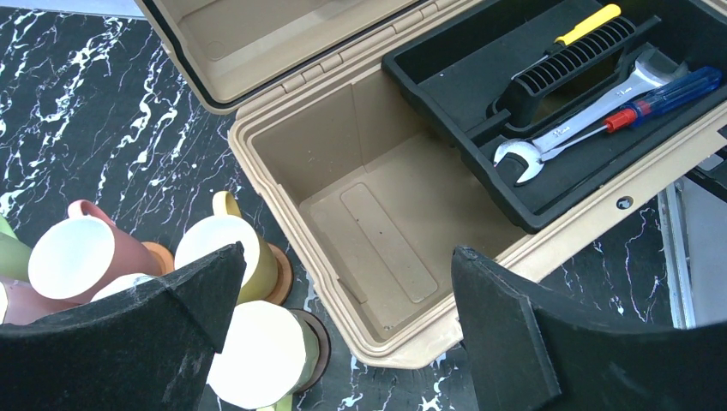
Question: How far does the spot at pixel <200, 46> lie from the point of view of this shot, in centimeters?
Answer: Depth: 29.3 cm.

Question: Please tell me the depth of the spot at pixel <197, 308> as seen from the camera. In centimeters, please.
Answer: I'd estimate 10.7 cm.

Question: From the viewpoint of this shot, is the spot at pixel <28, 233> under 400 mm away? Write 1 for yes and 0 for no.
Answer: 0

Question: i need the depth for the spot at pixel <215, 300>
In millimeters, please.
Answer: 121 mm or so.

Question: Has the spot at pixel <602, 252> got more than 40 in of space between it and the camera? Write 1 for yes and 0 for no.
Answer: 0

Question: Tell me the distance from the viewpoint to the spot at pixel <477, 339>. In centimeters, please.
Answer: Roughly 11.6 cm from the viewpoint.

